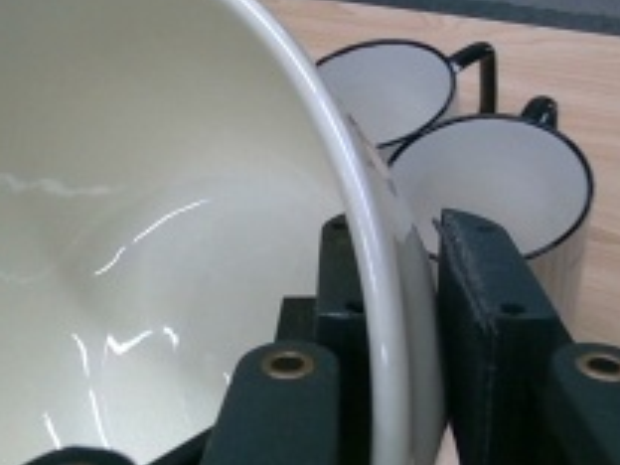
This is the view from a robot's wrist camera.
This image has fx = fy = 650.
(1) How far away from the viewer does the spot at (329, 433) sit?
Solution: 2.3 inches.
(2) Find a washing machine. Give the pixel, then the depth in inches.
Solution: No washing machine in view, so I can't say.
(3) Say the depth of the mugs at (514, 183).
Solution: 11.5 inches.
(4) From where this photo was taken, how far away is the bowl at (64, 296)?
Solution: 7.2 inches.
